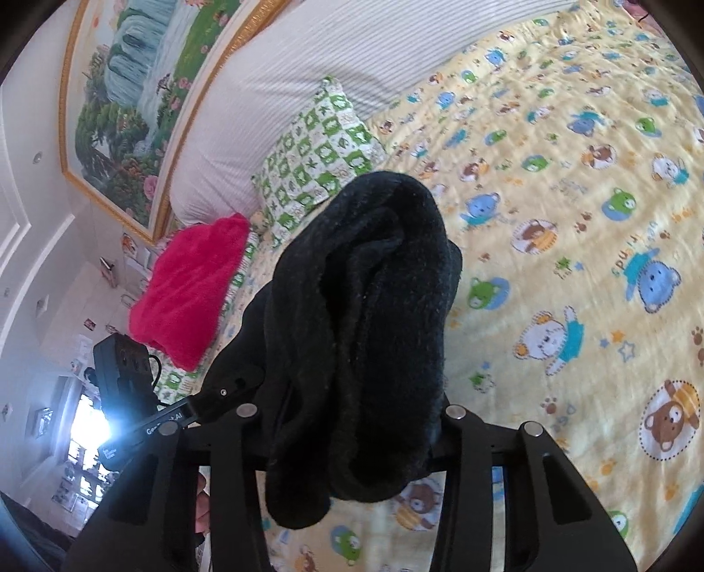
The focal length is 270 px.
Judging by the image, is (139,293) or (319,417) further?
(139,293)

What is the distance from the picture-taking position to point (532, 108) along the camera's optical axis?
17.7cm

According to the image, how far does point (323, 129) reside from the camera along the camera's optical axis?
1.470ft

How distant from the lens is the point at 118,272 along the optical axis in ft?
6.600

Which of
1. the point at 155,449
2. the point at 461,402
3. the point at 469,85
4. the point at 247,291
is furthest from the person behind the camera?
the point at 247,291

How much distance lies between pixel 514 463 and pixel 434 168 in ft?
0.935

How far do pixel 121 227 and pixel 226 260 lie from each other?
4.913ft

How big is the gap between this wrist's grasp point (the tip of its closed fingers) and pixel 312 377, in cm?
5.9

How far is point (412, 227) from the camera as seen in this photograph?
0.079m

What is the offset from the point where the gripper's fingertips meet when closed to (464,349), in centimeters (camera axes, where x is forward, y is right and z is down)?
(0.6, 6.1, -0.4)

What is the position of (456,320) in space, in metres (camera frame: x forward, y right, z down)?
(0.151, 0.063, 0.018)

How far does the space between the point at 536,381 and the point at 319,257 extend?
10.5 cm

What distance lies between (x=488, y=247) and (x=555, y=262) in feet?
0.166

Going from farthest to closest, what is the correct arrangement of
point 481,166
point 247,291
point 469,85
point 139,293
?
point 139,293, point 247,291, point 469,85, point 481,166

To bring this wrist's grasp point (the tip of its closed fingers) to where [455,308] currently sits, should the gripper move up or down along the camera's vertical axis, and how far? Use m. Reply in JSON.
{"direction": "up", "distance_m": 0.025}

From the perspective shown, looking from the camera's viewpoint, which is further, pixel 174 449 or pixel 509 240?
pixel 509 240

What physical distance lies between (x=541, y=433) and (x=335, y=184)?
1.605 ft

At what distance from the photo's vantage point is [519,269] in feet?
0.433

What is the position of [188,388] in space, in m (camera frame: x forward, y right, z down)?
(0.572, -0.413, 0.252)

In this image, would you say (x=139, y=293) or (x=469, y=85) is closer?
(x=469, y=85)

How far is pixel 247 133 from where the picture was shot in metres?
0.545

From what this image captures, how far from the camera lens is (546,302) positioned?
0.110 meters

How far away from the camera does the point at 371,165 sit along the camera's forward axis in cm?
42.5

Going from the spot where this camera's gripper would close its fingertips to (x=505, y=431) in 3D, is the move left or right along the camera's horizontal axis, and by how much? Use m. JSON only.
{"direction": "right", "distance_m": 0.051}

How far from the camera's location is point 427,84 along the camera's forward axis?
355 millimetres

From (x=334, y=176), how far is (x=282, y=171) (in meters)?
0.136

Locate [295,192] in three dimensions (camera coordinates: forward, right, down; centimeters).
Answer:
(51.2, -10.7, -19.5)
